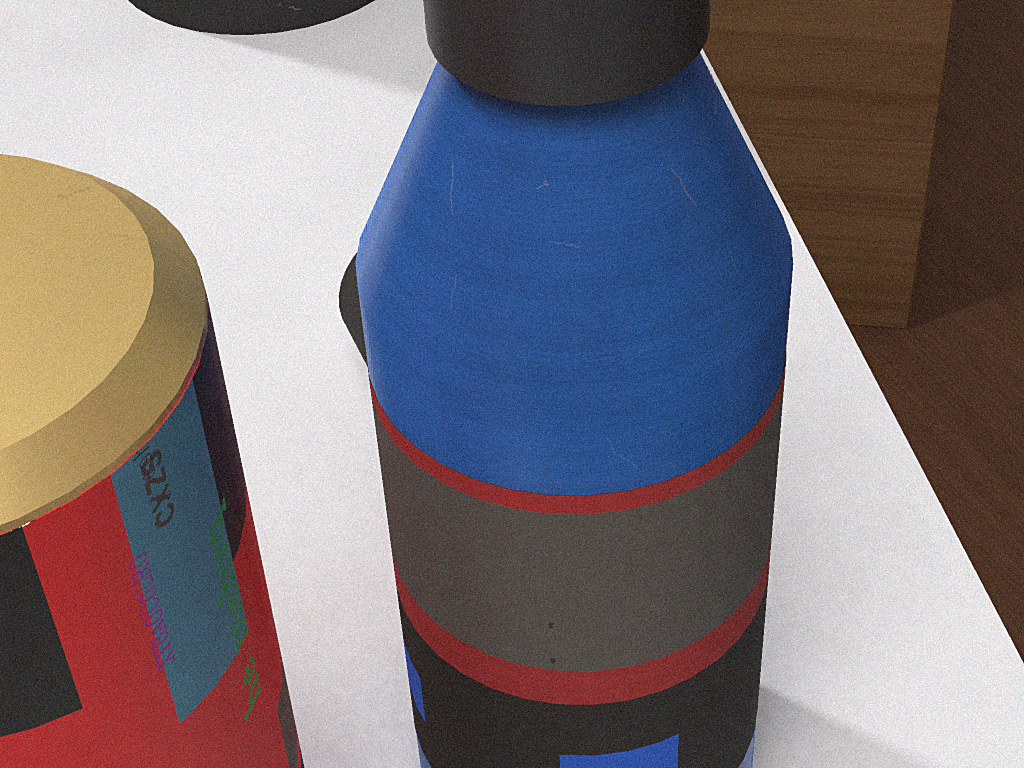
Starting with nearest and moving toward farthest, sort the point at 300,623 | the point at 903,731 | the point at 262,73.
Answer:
the point at 903,731 < the point at 300,623 < the point at 262,73

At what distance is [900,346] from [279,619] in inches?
74.54

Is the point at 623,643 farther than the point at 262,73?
No

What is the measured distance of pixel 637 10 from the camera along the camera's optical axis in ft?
0.595

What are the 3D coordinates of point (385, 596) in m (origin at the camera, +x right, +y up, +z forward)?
(-0.021, -0.036, 0.314)

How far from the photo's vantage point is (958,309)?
218.1 cm

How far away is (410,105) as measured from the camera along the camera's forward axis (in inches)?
16.35

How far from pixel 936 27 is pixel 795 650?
166.8 cm

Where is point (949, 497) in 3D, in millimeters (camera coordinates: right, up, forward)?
(461, -119, 1971)

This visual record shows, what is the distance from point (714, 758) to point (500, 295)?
0.091m

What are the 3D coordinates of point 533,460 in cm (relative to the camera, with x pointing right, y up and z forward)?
(0.2, -0.9, 20.8)

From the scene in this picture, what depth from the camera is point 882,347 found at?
2.141 m

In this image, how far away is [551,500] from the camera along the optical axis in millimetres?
212

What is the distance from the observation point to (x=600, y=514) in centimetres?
21.4

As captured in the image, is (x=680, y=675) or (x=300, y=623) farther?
(x=300, y=623)

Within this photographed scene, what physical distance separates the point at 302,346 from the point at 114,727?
18.8 cm

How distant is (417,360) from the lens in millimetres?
207

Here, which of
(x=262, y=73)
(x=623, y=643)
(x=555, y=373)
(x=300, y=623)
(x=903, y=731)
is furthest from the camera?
(x=262, y=73)

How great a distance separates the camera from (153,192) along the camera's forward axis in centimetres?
39.7

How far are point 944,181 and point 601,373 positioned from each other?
223.3 cm

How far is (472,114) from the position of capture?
0.195 m

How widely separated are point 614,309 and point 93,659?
65 millimetres
